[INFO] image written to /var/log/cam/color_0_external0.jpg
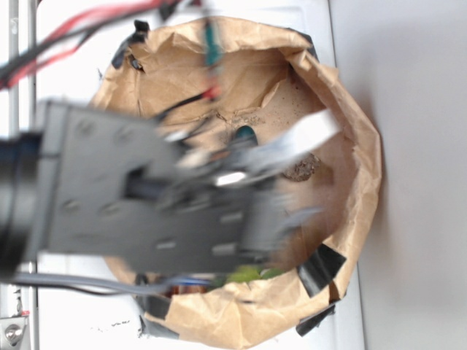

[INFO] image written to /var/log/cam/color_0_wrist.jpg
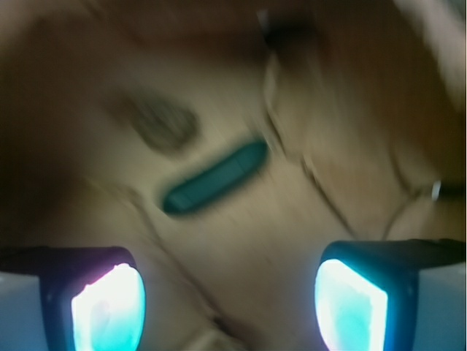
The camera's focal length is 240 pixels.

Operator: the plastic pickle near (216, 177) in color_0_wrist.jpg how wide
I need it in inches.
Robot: 0.8
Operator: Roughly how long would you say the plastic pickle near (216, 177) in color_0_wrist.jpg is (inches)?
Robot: 3.0
